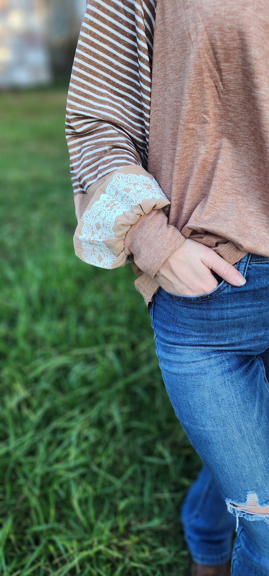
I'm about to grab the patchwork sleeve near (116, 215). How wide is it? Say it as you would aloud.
one hundred fifty-one millimetres
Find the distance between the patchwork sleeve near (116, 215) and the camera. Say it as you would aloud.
nine hundred fifteen millimetres
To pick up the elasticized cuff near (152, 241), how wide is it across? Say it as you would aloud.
eighty-four millimetres
